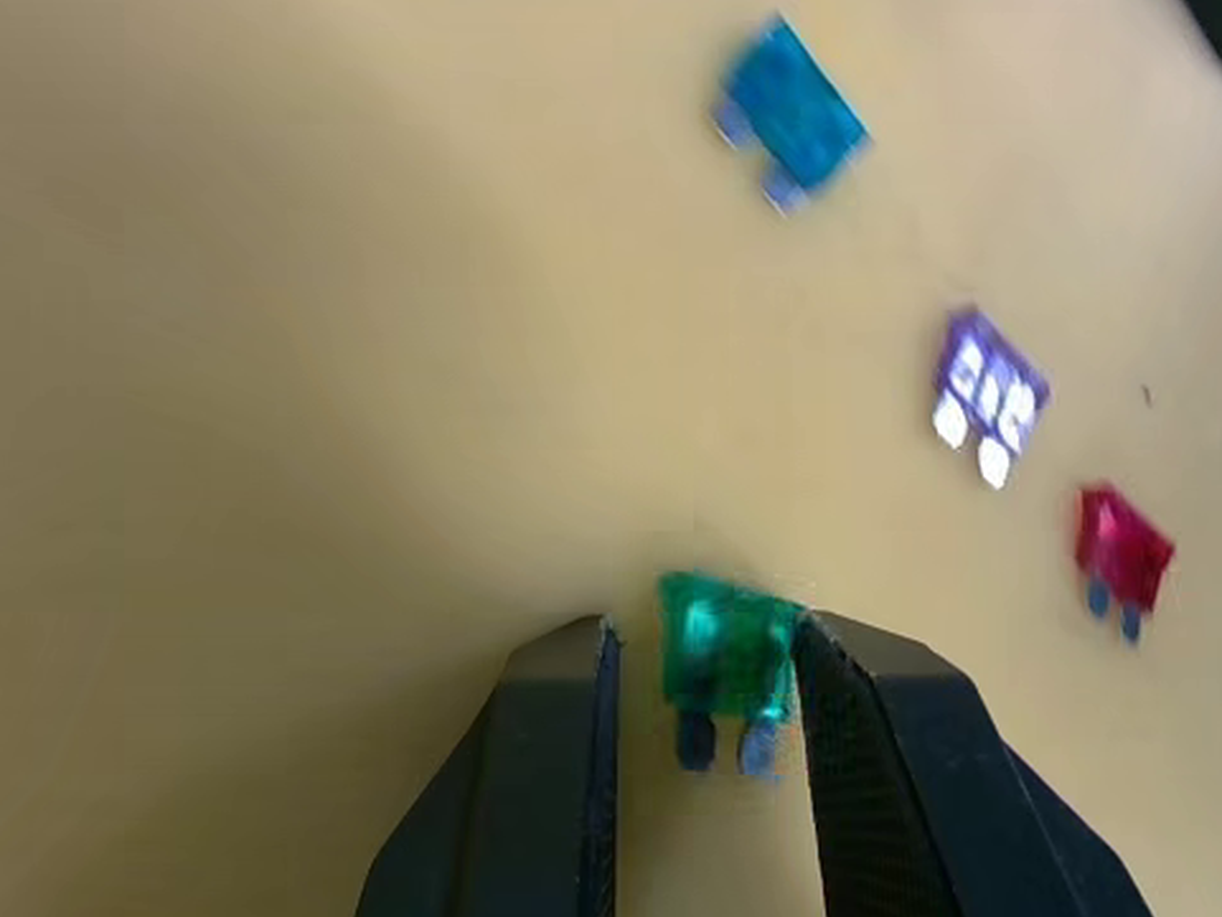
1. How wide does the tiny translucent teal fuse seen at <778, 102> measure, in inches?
around 0.7 inches
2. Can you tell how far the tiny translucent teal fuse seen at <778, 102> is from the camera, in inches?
around 4.7 inches
